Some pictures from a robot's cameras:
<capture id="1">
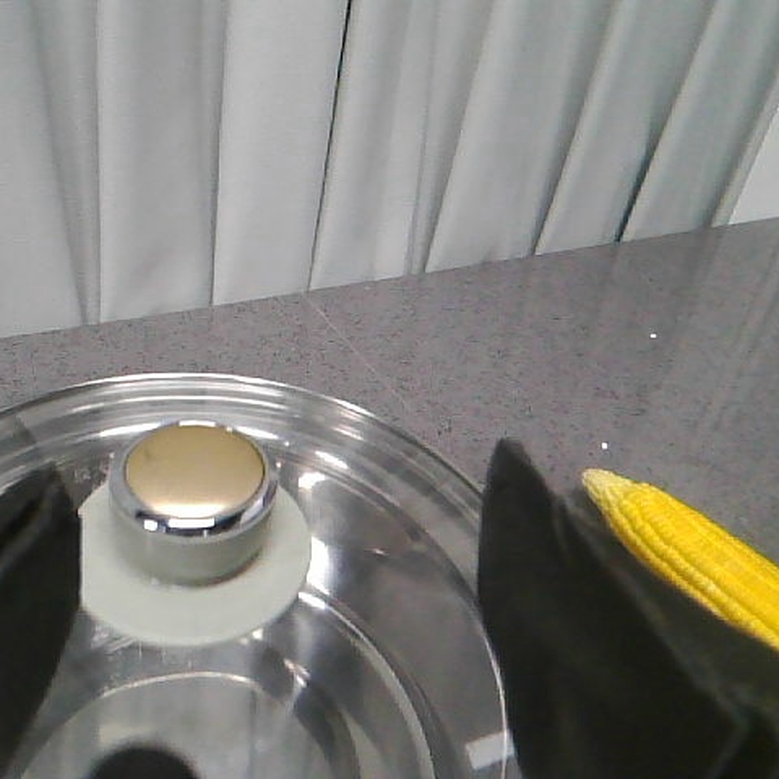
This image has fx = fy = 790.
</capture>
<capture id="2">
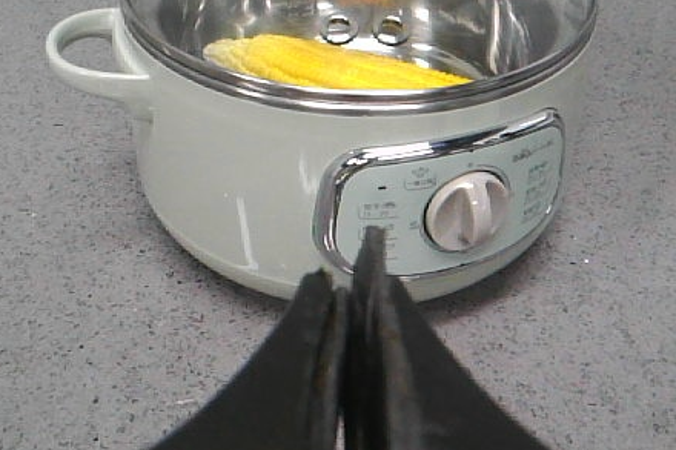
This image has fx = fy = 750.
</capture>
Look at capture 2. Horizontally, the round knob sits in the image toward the right.
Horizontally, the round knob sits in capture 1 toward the left.
